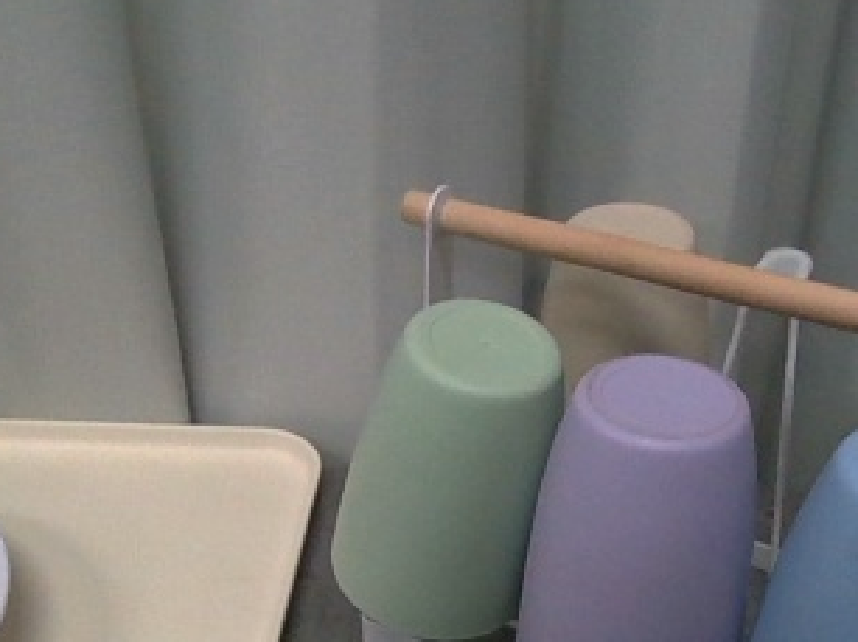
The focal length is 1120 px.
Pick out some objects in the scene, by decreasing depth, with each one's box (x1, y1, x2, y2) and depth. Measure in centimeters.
- beige cup: [538, 202, 709, 392]; 44.6 cm
- green cup: [331, 300, 564, 642]; 36.5 cm

